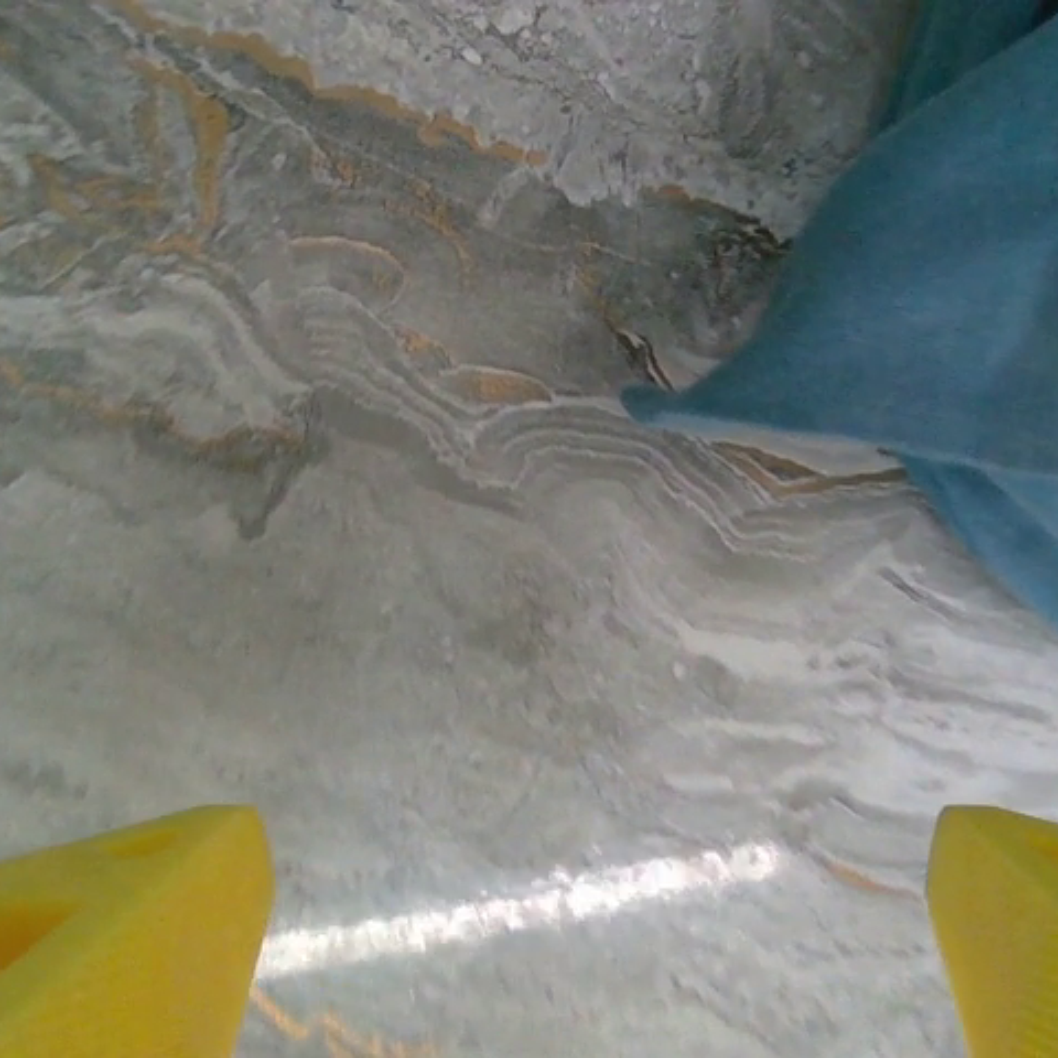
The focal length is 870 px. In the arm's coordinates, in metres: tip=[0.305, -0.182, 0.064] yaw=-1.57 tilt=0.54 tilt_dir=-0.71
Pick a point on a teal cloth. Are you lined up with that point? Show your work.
Teal cloth: at (1028, 303)
Spot straight below the gripper: (488, 739)
Error right in the image ≈ 0.051 m
Error up in the image ≈ 0.060 m
Image right, in the arm's axes = (cos(yaw), sin(yaw)) = (cos(-1.57), sin(-1.57)) = (0.001, -1.000)
Image up, in the arm's axes = (-sin(yaw), cos(yaw)) = (1.000, 0.001)
Move = error right × image right + error up × image up = 0.051 × (0.001, -1.000) + 0.060 × (1.000, 0.001) = (0.060, -0.051) m
New position = tip + move = (0.305, -0.182) + (0.060, -0.051) = (0.365, -0.233) m
Length of the move = √(0.060² + (-0.051)²) = 0.079 m
Lined up (within 0.02 m)? 0.079 ≥ 0.02, so no
